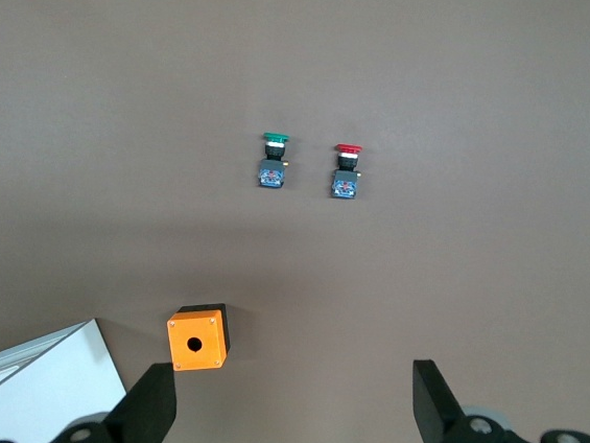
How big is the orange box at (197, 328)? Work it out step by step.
Actual size ≈ 9.5 cm
Edge pixels: (195, 305), (201, 368)
Size in pixels = sqrt((201 - 195)^2 + (368 - 305)^2) = 63 px
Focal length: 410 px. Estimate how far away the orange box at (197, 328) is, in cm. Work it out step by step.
Depth = focal length * actual size / size in pixels = 410 * 9.5 / 63 = 61.8 cm
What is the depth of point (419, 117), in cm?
60.8
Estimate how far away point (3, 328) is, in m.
0.651
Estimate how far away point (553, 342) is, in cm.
65.8
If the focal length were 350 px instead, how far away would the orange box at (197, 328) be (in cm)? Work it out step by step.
Depth = focal length * actual size / size in pixels = 350 * 9.5 / 63 = 52.8 cm
